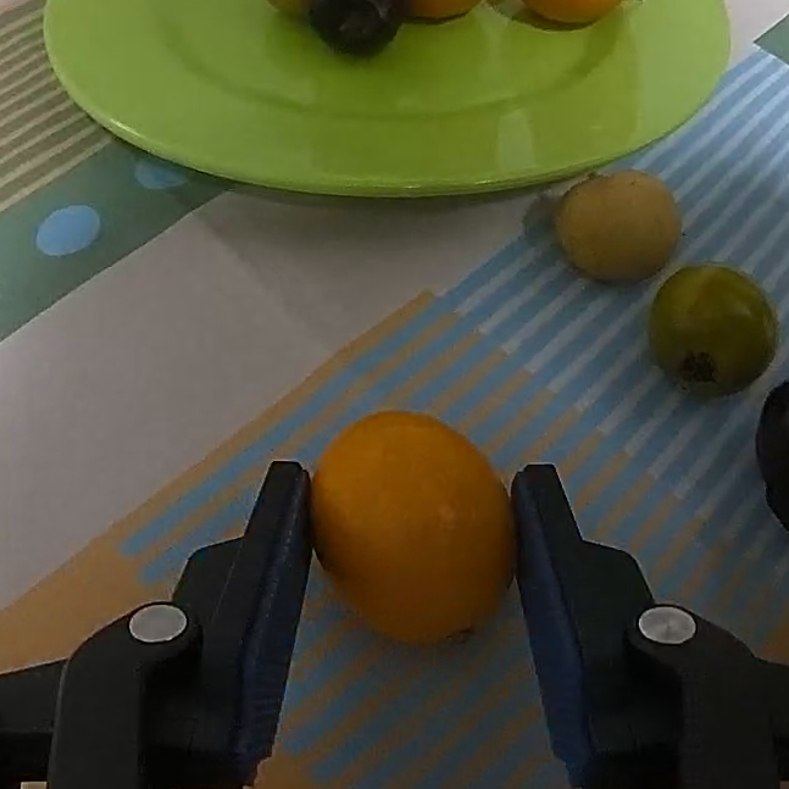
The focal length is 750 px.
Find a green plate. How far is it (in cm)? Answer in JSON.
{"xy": [165, 42], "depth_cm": 20.4}
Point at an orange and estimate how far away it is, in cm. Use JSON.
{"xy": [409, 510], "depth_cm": 10.5}
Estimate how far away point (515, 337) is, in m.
0.161
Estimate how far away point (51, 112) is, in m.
0.200
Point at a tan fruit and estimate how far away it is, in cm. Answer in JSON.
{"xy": [618, 223], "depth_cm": 15.6}
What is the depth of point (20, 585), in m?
0.121
